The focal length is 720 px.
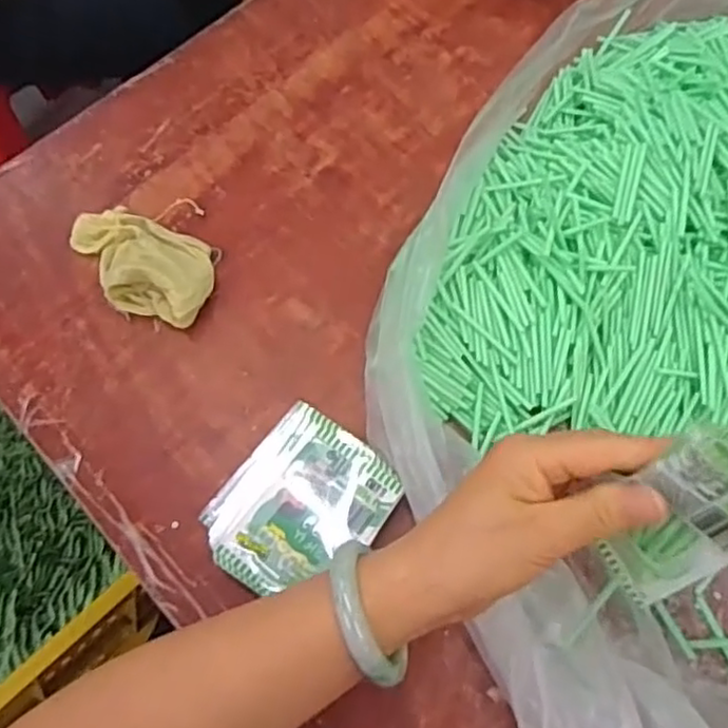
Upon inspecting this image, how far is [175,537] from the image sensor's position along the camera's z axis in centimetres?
45.1

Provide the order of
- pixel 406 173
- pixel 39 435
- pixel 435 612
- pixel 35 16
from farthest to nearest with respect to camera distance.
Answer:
pixel 35 16 → pixel 406 173 → pixel 39 435 → pixel 435 612

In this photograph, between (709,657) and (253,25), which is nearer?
(709,657)

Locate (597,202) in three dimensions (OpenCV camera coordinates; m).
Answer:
(0.155, -0.107, 0.475)

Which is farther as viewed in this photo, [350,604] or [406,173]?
[406,173]

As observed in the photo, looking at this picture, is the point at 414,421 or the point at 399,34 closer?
the point at 414,421

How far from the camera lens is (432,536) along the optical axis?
333 mm

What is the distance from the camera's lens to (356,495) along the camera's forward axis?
440 mm

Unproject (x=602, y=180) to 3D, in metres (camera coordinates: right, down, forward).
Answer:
(0.161, -0.123, 0.482)

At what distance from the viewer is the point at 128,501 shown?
0.458 m

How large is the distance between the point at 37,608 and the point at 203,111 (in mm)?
524

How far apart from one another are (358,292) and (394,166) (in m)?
0.112

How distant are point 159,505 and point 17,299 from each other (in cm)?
18.6

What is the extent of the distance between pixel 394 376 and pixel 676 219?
20.9 centimetres

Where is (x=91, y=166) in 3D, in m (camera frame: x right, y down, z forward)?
(-0.208, -0.151, 0.546)

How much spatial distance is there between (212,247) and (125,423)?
0.463ft

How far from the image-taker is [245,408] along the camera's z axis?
477 millimetres

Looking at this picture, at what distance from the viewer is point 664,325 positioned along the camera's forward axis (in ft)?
1.508

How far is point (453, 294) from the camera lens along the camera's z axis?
48.4cm

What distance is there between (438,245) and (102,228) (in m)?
0.245

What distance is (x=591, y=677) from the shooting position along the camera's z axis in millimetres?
380

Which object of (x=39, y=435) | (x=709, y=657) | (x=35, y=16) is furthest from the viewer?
(x=35, y=16)

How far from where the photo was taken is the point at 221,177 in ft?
1.795
